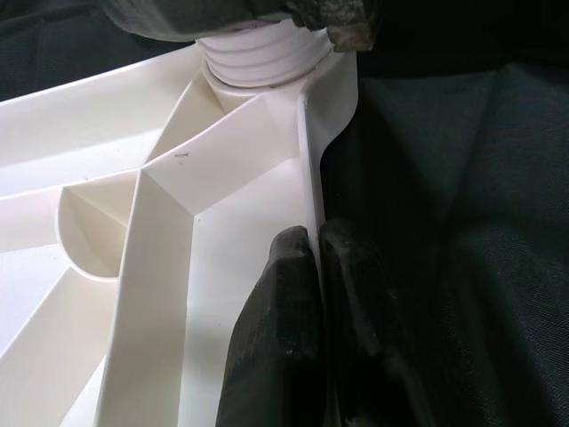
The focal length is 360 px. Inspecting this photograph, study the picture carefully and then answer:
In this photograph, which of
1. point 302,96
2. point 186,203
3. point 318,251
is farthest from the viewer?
point 186,203

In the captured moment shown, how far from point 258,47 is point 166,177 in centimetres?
6.2

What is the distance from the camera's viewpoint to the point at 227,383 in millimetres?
61

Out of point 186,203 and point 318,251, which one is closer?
point 318,251

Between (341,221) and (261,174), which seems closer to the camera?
(341,221)

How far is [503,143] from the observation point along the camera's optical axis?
0.451 feet

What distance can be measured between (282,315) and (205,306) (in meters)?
0.075

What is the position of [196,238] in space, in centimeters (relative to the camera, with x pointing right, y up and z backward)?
(-3.7, -1.1, -15.0)

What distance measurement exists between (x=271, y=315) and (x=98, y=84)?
0.536 ft

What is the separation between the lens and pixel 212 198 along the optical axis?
154mm

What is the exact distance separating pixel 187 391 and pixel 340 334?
74mm

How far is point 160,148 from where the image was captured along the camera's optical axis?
0.139 metres

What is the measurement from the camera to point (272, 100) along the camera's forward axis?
0.126 metres

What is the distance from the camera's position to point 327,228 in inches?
3.27

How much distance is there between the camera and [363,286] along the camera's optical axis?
6.2 centimetres

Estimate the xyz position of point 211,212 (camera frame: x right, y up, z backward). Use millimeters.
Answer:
(-32, 0, -155)

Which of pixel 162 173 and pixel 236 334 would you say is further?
pixel 162 173

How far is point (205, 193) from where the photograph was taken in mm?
151

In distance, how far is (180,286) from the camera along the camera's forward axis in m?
0.133

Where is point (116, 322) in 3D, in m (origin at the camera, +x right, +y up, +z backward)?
(-0.047, -0.030, -0.099)

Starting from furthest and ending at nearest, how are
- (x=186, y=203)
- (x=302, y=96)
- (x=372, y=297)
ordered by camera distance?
(x=186, y=203), (x=302, y=96), (x=372, y=297)

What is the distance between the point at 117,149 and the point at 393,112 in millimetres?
142
